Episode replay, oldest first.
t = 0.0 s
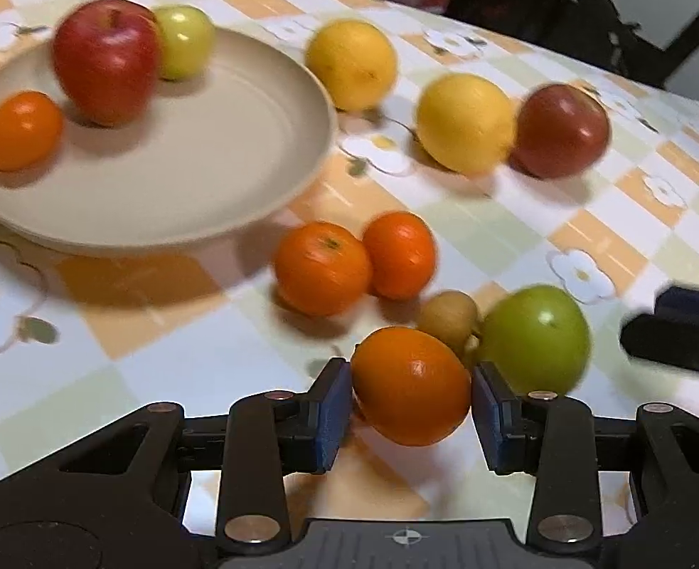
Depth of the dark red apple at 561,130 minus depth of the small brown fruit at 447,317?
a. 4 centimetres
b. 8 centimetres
b. 8 centimetres
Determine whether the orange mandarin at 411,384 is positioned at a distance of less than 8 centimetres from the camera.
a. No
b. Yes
a. No
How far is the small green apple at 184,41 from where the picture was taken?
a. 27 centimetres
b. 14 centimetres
a. 27 centimetres
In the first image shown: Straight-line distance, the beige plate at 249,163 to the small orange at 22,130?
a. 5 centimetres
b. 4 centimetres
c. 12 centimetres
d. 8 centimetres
c. 12 centimetres
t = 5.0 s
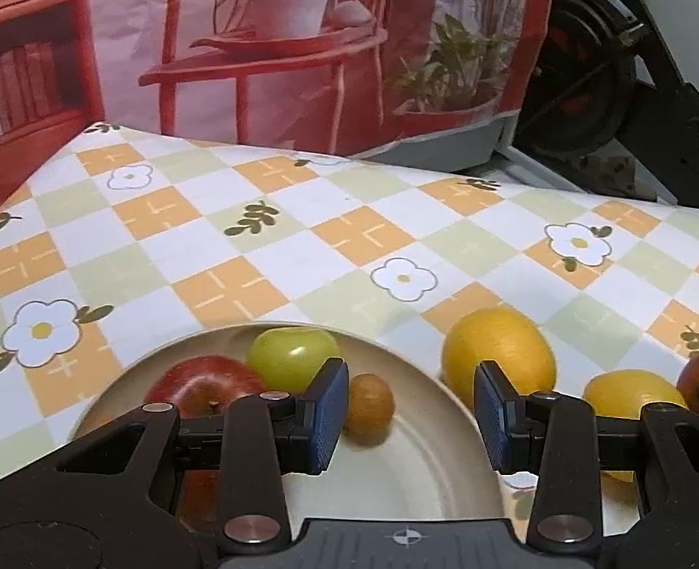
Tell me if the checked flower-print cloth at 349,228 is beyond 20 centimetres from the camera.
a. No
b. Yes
b. Yes
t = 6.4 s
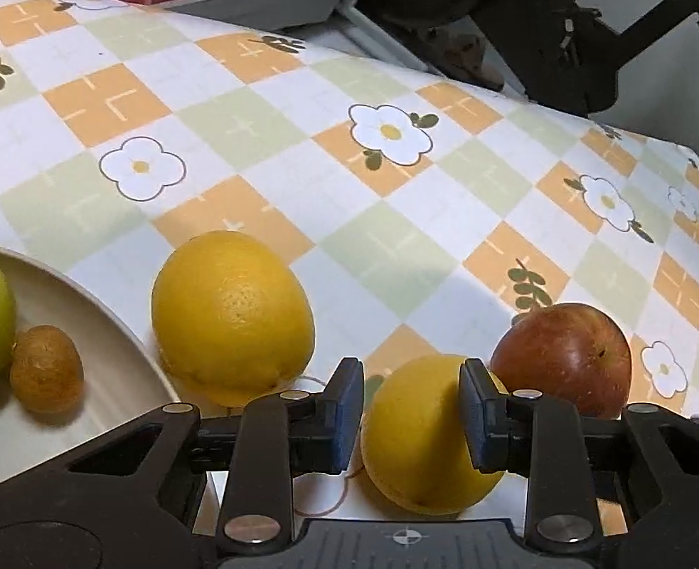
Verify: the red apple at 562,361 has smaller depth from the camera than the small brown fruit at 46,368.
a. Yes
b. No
b. No
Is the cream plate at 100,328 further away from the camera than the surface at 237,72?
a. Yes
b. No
b. No
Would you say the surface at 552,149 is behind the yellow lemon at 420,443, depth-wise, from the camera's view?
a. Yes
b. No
a. Yes
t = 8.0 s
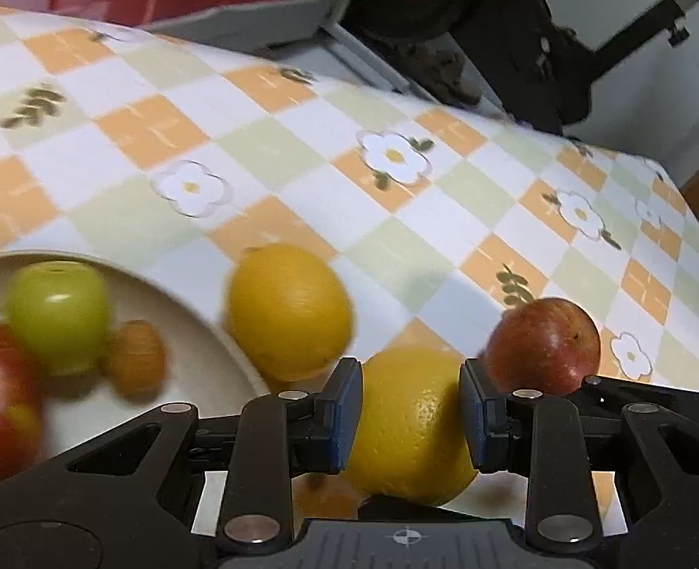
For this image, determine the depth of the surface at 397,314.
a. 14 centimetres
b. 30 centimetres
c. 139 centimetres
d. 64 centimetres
b. 30 centimetres
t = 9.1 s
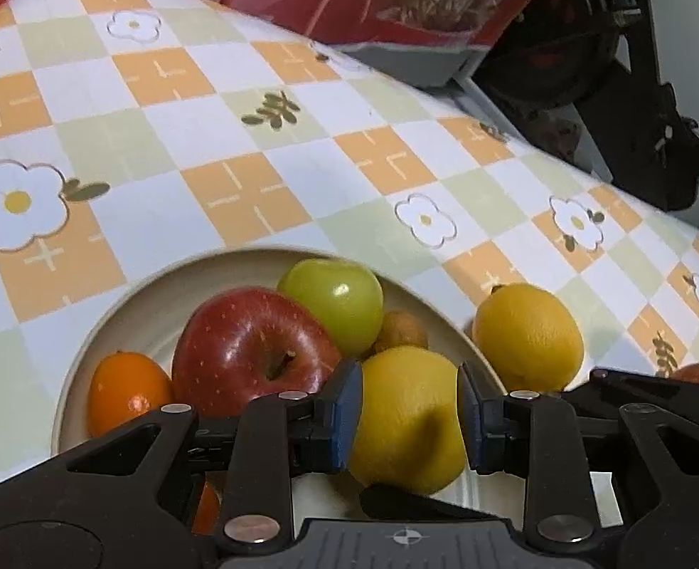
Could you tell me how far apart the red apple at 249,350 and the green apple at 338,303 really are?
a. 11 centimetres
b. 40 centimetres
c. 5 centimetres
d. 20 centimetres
c. 5 centimetres
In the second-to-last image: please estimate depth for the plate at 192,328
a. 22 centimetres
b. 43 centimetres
a. 22 centimetres
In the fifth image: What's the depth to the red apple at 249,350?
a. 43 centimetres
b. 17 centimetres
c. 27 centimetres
b. 17 centimetres
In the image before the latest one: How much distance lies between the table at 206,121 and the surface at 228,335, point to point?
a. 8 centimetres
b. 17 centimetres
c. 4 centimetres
b. 17 centimetres
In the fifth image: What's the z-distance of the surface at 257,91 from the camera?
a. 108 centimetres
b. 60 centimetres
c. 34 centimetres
c. 34 centimetres
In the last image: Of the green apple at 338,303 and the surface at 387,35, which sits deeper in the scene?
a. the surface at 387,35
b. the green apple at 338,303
a. the surface at 387,35
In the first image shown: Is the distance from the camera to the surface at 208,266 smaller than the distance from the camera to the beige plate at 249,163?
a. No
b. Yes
b. Yes
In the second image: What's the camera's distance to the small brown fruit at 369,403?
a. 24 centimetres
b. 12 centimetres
a. 24 centimetres
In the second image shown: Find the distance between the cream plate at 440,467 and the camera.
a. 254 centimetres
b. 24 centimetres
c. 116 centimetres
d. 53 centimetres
b. 24 centimetres
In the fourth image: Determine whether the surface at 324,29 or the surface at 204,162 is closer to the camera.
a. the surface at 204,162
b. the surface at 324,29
a. the surface at 204,162
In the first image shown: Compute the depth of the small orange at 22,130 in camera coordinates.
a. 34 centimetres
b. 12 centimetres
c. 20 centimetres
c. 20 centimetres
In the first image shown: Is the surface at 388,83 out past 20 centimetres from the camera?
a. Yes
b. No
a. Yes
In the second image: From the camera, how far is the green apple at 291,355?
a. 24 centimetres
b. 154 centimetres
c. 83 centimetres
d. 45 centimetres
a. 24 centimetres
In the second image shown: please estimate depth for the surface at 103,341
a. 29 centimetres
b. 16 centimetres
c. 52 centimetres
a. 29 centimetres
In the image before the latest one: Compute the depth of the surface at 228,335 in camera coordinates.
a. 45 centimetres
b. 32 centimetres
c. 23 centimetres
c. 23 centimetres
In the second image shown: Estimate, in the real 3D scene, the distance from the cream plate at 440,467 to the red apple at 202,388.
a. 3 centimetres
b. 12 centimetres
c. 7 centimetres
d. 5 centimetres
b. 12 centimetres
